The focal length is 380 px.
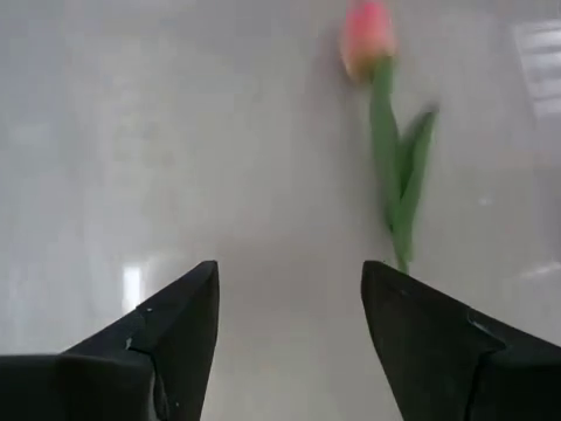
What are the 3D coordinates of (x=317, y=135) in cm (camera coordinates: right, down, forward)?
(2.2, -4.7, 23.7)

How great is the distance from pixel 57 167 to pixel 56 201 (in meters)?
0.021

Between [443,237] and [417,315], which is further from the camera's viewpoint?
[443,237]

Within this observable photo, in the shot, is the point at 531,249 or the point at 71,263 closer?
the point at 71,263

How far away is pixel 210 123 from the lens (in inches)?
9.10

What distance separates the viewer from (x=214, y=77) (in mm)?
235

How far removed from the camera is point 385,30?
0.721ft

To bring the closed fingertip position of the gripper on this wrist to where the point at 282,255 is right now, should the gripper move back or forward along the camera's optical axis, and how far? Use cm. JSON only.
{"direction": "forward", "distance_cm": 11.6}

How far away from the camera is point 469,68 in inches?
9.95

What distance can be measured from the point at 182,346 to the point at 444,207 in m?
0.209

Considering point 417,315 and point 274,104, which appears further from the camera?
point 274,104

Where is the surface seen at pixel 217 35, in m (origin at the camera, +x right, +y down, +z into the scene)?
(-0.040, -0.111, 0.239)

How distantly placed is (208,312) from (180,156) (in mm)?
156

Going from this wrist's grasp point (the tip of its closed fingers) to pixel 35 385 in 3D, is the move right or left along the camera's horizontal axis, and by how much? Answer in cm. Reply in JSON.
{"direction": "left", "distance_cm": 2.6}

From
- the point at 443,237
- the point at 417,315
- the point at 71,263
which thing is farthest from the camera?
the point at 443,237

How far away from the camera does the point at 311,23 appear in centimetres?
24.6

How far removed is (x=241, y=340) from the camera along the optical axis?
0.217m

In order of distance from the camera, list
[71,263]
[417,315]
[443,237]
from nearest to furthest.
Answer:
[417,315]
[71,263]
[443,237]

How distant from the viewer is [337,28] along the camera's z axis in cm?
24.7

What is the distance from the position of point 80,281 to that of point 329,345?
150 mm

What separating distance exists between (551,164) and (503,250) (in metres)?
0.065

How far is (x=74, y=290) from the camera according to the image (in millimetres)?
211

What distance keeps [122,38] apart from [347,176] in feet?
0.544

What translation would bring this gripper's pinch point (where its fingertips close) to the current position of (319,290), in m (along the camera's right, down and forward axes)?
(0.020, 0.027, 0.115)

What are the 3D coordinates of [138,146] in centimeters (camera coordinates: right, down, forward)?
(-8.6, -3.9, 22.5)

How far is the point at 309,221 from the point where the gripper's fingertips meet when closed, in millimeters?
121

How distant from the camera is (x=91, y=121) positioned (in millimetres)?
224
